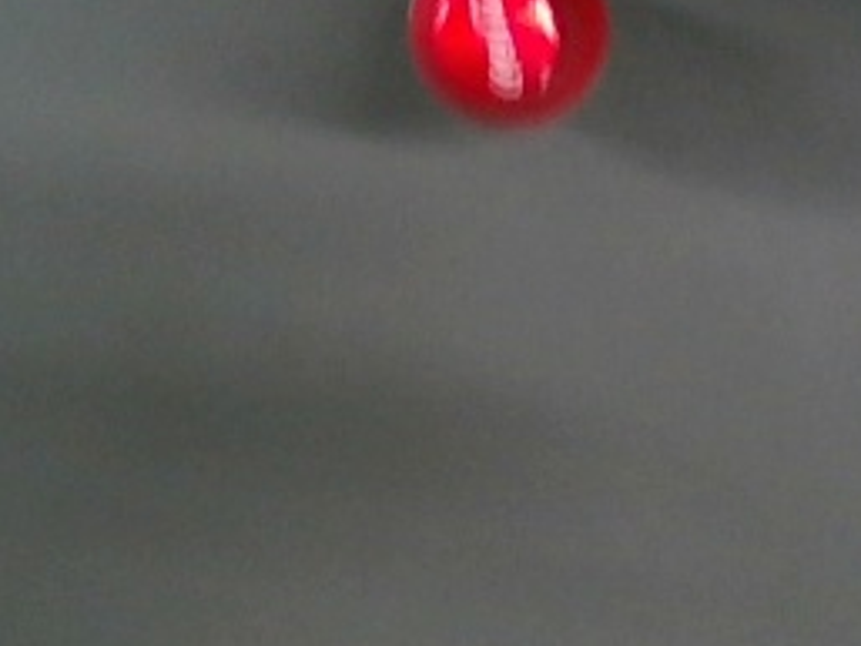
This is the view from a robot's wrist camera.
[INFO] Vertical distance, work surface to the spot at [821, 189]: 0.0 cm
